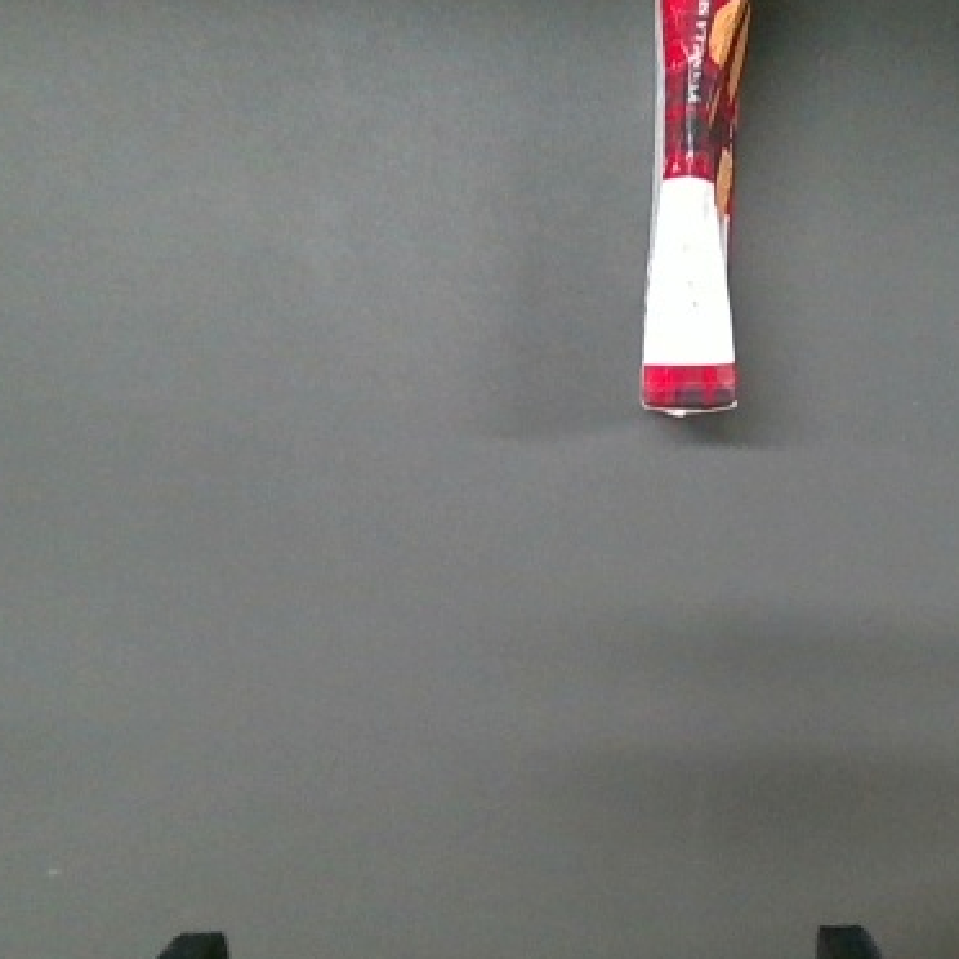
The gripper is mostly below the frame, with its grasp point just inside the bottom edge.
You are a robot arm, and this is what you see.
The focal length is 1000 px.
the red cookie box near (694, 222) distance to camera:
40 cm.
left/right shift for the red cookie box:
Right by 6 cm.
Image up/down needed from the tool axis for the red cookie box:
Up.
